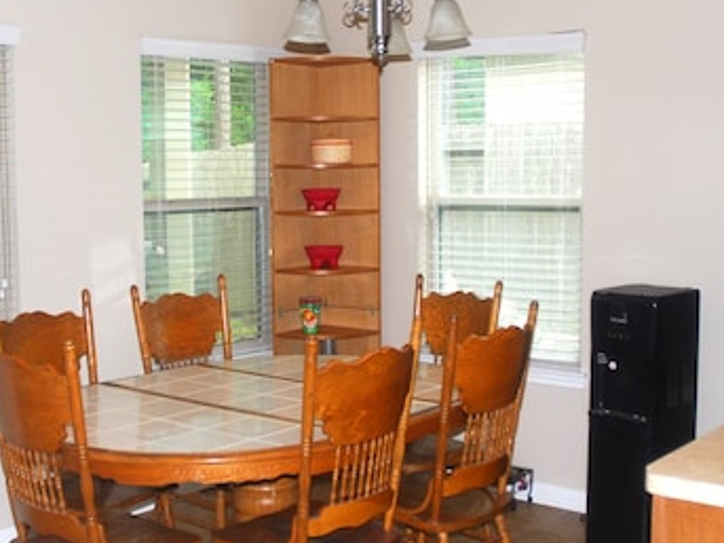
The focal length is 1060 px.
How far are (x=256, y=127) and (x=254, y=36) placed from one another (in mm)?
438

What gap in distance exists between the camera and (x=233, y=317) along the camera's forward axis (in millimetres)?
5148

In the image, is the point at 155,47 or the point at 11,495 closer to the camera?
the point at 11,495

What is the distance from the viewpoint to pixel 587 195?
15.1ft

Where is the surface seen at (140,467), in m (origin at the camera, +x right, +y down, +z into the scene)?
(-0.57, 0.51, 2.72)

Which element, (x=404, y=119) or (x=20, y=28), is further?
(x=404, y=119)

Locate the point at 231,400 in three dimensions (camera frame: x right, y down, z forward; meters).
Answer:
(-0.42, 0.41, 3.36)

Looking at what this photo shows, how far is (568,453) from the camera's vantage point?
187 inches

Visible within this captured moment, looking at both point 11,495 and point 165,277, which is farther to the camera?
point 165,277

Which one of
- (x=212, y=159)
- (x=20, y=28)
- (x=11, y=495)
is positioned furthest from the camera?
(x=212, y=159)

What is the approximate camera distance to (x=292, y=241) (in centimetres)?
525

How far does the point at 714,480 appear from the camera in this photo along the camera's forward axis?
5.98 ft

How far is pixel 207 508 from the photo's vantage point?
3.97 metres

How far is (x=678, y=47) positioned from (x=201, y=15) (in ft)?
6.85

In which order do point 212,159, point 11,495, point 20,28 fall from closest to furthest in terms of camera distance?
1. point 11,495
2. point 20,28
3. point 212,159

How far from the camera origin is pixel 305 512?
276 cm

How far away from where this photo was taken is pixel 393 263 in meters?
5.30

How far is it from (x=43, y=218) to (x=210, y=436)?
1.71 metres

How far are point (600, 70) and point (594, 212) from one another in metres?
0.60

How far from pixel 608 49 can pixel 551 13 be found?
0.32 metres

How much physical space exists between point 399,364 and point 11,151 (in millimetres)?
2093

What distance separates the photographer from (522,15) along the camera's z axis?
186 inches

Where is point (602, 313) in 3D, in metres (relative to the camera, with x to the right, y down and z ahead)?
(0.92, 0.16, 4.10)
